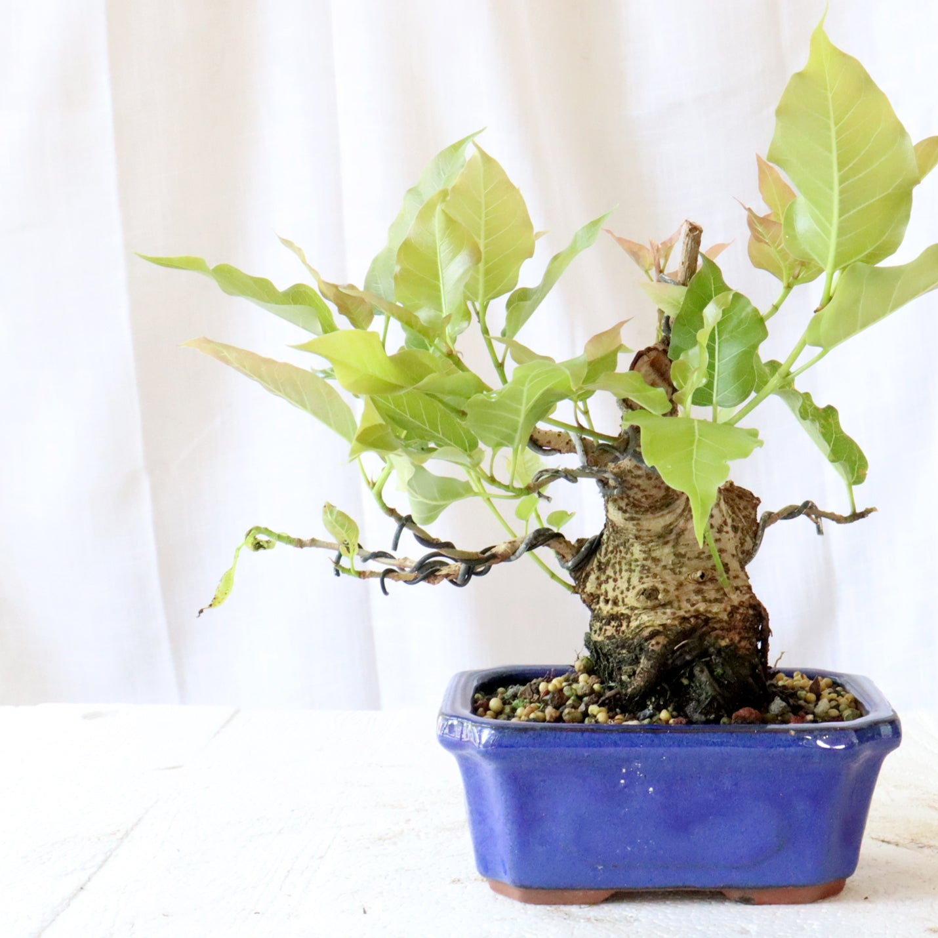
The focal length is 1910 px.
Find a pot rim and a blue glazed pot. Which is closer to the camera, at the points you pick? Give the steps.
Pot rim: at (529, 673), depth: about 73.1 cm
Blue glazed pot: at (664, 798), depth: about 63.0 cm
Compare the depths: 63.0 < 73.1
Answer: blue glazed pot
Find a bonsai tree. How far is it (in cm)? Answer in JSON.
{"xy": [659, 390], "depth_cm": 61.3}
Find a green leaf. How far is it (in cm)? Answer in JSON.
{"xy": [906, 285], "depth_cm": 59.1}
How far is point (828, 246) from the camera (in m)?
0.601
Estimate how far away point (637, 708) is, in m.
0.672
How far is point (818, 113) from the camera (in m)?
0.574
